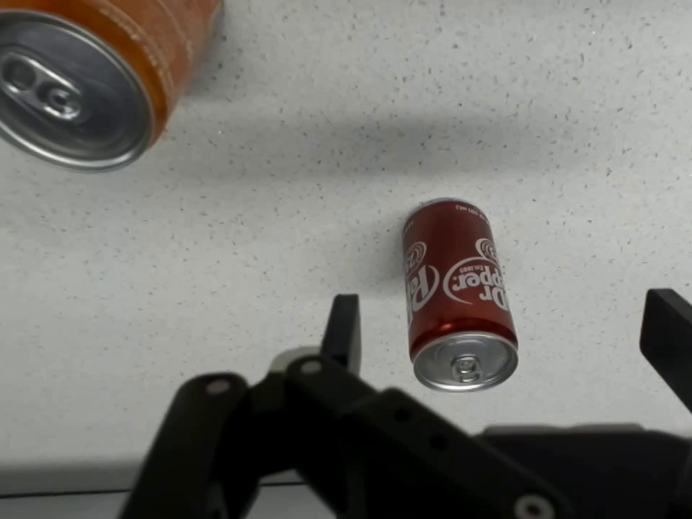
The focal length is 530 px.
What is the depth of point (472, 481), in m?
0.074
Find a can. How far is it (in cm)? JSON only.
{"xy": [460, 319], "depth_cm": 25.9}
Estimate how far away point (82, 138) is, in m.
0.171
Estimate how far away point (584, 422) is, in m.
0.531
